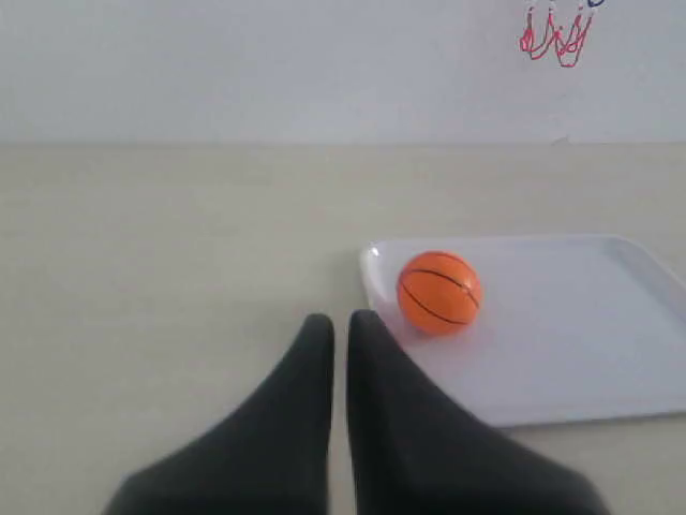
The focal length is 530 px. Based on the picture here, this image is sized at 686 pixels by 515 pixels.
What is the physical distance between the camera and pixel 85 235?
50.4cm

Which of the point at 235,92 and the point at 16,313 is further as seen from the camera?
the point at 235,92

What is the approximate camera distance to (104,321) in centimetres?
40.5

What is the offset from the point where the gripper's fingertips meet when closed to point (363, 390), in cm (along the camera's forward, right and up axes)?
(-3.1, 0.2, 0.6)

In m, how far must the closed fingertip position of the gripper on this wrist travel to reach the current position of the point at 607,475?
0.254

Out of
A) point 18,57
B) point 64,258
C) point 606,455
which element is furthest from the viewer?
point 18,57

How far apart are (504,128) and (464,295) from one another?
0.392m

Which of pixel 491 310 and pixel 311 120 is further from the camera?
pixel 311 120

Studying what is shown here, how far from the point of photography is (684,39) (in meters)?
0.640

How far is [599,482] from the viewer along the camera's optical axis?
0.296 metres

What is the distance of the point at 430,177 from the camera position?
614 millimetres

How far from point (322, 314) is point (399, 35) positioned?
1.195ft

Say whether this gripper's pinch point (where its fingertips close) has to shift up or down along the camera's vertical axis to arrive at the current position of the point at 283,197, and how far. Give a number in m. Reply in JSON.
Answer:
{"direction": "up", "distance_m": 0.071}

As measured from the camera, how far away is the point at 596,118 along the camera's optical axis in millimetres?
689

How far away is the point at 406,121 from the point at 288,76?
158mm

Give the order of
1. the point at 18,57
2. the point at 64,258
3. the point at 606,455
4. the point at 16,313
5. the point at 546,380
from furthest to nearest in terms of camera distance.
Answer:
the point at 18,57 > the point at 64,258 > the point at 16,313 > the point at 546,380 > the point at 606,455

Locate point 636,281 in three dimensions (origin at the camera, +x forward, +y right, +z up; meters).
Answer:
(0.448, 0.248, -0.040)

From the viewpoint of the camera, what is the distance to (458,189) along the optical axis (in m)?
0.589

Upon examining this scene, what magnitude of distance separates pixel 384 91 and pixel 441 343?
0.366 metres

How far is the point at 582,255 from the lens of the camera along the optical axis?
0.478 meters

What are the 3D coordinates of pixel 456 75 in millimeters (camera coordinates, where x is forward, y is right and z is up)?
(644, 140, 192)

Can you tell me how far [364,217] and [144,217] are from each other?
0.222m

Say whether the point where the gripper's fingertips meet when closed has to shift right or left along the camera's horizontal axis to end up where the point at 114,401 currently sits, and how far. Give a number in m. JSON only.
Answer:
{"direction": "left", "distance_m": 0.147}

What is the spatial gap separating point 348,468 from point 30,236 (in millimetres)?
379

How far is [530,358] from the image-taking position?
373 millimetres

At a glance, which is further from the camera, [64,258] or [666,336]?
[64,258]

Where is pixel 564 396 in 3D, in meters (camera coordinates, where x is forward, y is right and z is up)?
(0.346, 0.145, -0.106)
